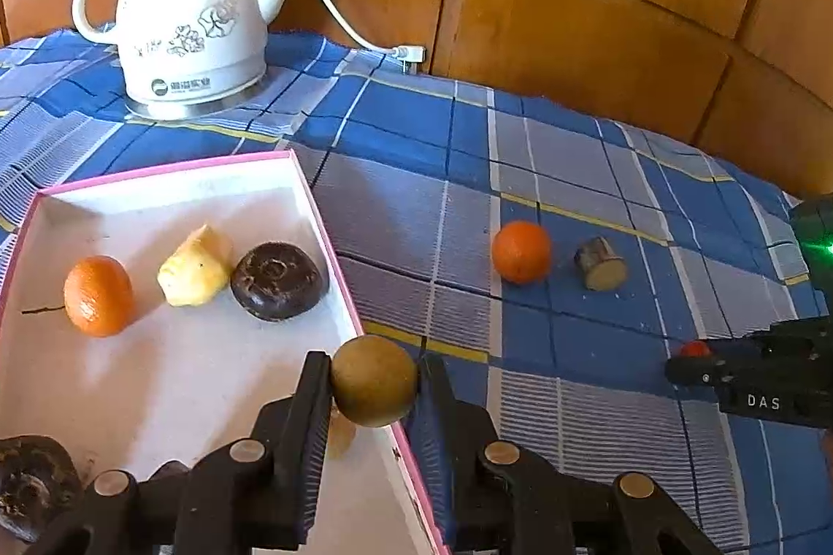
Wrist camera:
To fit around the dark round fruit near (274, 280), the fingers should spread 4.3 cm.
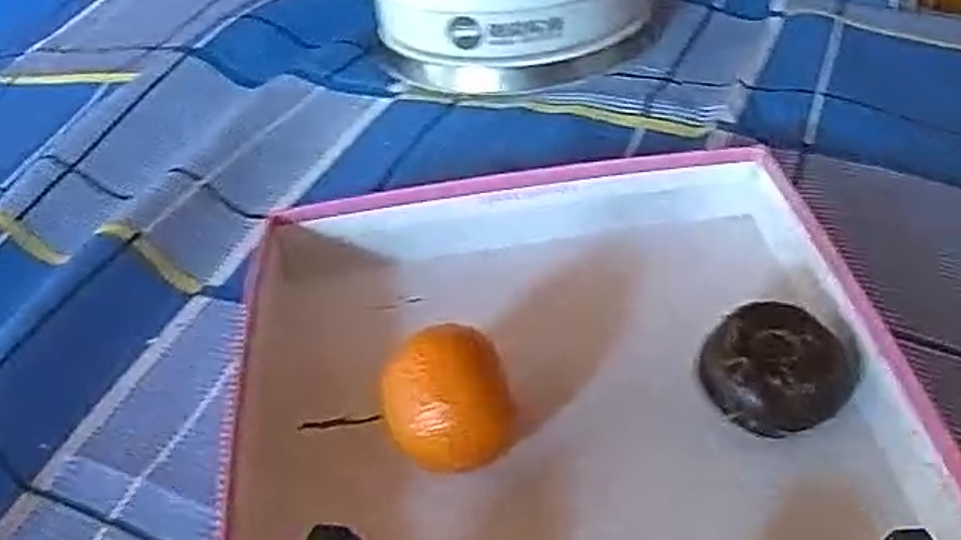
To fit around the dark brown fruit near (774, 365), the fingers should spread 4.2 cm.
